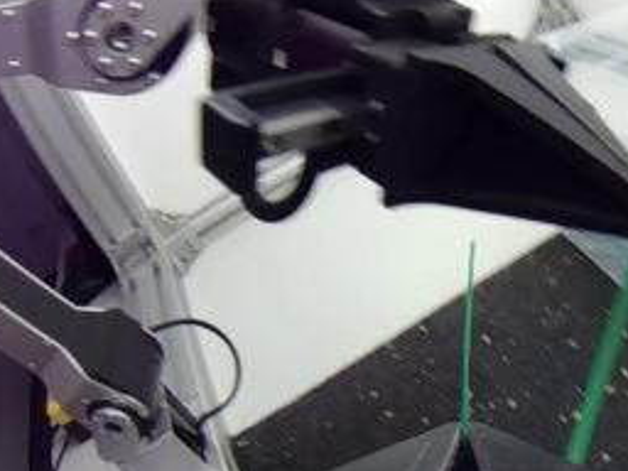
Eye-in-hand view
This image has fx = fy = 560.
> How far away from the viewer does point x=562, y=104 sit? Answer in a sentence.
It's about 149 mm away.
> Say the depth of point x=141, y=20. Answer in a sentence.
Point x=141, y=20 sits about 208 mm away.
> Point x=57, y=469 is how far from point x=432, y=114? Tell me briefly.
Straight line: 581 mm.
> For the log: distance between point x=141, y=20 and point x=334, y=253? Tell me briefly.
445 mm or so.
> Work out how far point x=246, y=447 is from the camera's viewpoint. Tell me briefly.
Roughly 450 mm from the viewpoint.
> Which lies at a shorter distance from the camera: point x=432, y=114 or point x=614, y=18? Answer in a sentence.
That would be point x=432, y=114.
